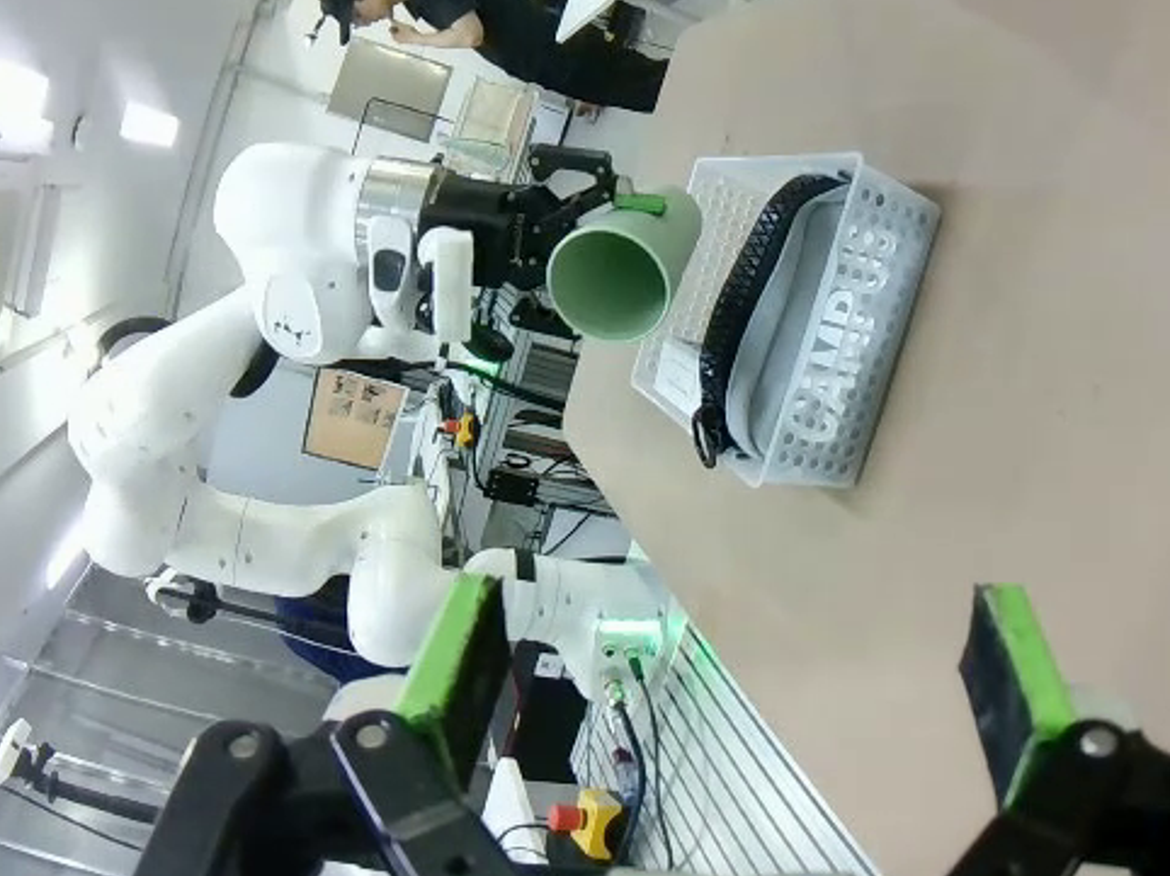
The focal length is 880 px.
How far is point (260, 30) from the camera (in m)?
5.516
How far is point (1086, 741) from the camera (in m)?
0.094
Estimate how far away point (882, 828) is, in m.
0.440
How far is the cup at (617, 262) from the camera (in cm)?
64.4
